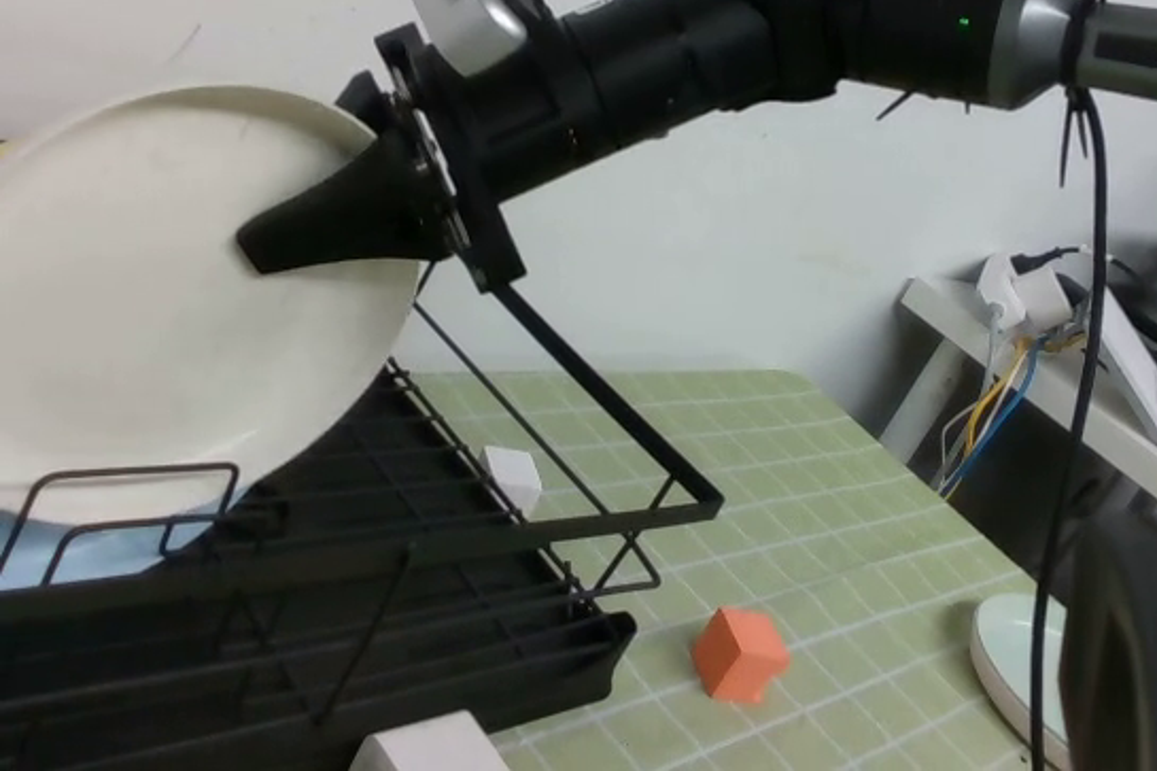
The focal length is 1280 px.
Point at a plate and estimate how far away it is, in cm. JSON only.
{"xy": [153, 351], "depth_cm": 52.0}
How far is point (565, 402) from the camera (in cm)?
105.0
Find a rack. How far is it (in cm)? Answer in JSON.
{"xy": [277, 612], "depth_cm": 61.9}
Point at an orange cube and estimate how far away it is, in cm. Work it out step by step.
Location: (737, 653)
Edges: (709, 692), (769, 618)
Apparent size = sqrt((769 - 709)**2 + (692 - 618)**2) = 95 px
Real size ~ 5.9 cm
Depth = focal length * real size / apparent size = 1280 * 5.9 / 95 = 79.5 cm
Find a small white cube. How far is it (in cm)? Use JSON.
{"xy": [512, 468], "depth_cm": 80.0}
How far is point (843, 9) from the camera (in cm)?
50.4
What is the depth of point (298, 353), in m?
0.569
